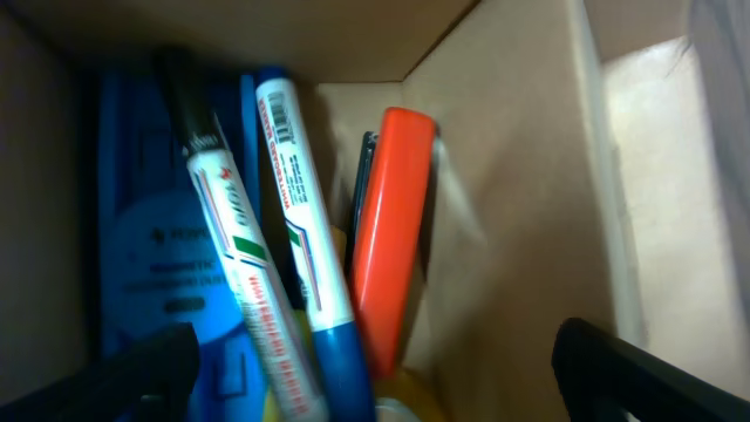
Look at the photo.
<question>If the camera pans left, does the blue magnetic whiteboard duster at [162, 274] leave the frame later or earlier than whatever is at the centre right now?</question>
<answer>later</answer>
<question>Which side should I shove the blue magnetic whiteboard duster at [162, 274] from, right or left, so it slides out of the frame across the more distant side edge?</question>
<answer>left</answer>
